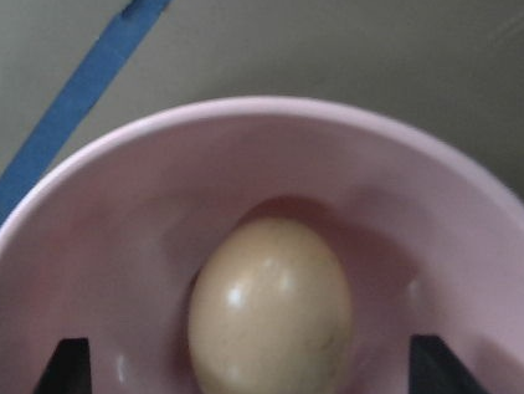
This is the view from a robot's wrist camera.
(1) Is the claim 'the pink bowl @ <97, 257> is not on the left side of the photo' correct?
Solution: no
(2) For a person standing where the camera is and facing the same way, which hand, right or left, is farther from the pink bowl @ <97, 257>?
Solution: right
